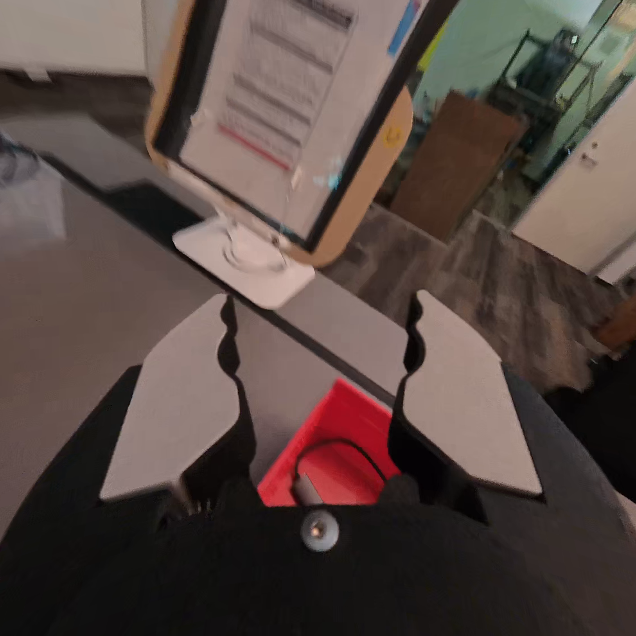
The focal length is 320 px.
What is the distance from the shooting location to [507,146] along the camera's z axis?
213.4 cm

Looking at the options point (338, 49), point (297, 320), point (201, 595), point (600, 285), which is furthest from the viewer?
point (600, 285)

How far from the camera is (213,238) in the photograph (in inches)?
23.14

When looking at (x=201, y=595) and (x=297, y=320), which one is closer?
(x=201, y=595)

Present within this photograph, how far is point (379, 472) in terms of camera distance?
369 millimetres

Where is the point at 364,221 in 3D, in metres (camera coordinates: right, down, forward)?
(0.375, -0.773, 2.484)

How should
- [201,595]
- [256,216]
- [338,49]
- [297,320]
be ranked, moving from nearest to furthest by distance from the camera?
[201,595], [338,49], [256,216], [297,320]

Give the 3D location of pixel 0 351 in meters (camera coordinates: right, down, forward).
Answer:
(-0.344, 0.035, 0.352)

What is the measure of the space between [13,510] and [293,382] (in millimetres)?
288

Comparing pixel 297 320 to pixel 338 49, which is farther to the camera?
pixel 297 320

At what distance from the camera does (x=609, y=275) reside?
10.544ft

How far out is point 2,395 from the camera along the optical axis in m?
0.326

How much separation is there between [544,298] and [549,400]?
1.360 metres

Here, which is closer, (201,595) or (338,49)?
(201,595)

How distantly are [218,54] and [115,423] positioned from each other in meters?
0.481

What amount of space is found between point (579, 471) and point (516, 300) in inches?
110.17

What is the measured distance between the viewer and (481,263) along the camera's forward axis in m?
2.675

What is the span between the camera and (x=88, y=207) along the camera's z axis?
1.770ft

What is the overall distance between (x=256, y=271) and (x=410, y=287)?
1.664 metres

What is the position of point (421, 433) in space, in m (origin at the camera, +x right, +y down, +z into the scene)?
(0.023, 0.025, 0.070)

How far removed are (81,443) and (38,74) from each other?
3.399 m

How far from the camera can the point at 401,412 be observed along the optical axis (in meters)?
0.075

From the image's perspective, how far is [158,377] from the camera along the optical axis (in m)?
0.086
